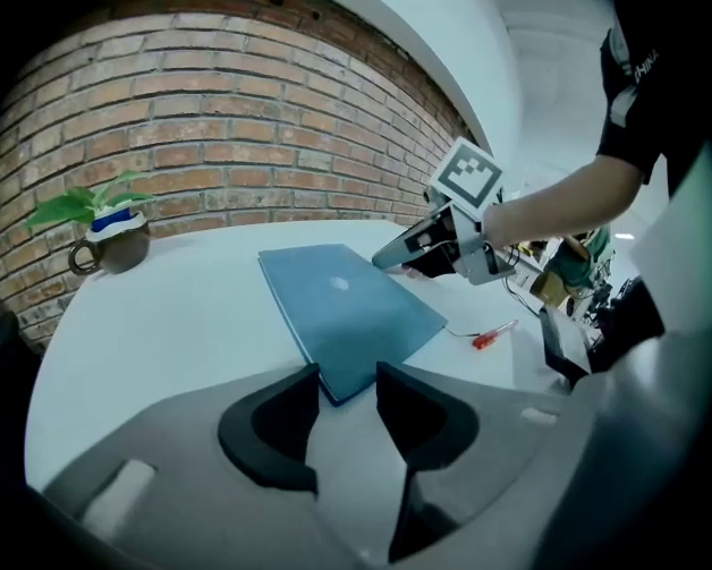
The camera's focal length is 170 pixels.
[request] How far back from the lens is point (471, 152)?
[reply] 12.7 cm
[request] How far back from the lens is point (369, 265)?
[reply] 23.2 cm
[request] How far back from the lens is point (447, 252)?
[reply] 20.9 cm
